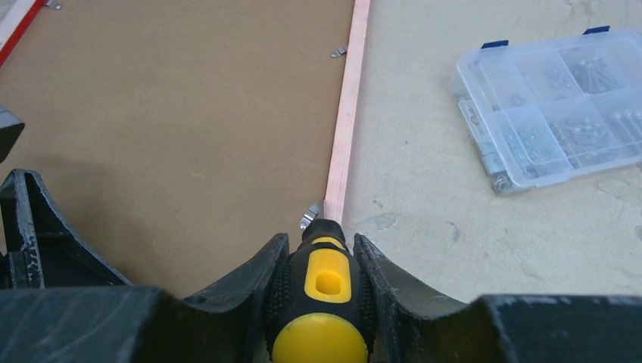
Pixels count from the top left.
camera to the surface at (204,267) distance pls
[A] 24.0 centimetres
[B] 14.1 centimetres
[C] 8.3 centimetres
A

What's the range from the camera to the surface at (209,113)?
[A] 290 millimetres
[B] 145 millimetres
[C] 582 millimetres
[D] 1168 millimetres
A

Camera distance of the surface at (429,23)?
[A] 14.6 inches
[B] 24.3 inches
A

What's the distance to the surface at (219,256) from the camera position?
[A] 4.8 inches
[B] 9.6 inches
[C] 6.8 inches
B

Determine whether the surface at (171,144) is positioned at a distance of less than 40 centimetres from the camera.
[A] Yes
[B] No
A

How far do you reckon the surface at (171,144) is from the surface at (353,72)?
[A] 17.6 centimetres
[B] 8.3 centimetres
A

